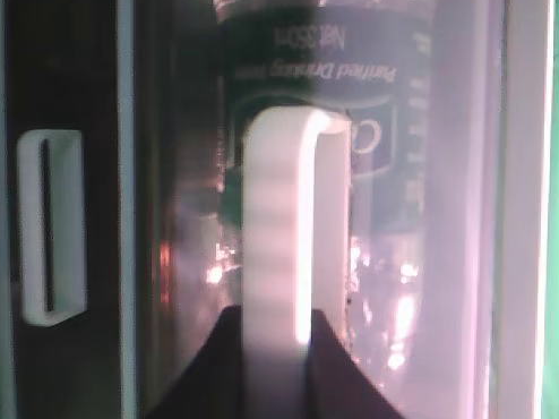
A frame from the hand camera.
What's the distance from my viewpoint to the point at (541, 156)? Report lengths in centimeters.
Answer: 20.2 centimeters
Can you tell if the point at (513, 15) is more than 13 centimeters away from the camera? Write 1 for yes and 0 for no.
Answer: 1
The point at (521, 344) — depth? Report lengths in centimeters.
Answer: 21.6 centimeters
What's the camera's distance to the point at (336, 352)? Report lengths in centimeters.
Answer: 9.6 centimeters
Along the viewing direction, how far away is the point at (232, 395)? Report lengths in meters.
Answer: 0.083 meters
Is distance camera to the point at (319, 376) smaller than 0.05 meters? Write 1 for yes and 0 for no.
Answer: 0
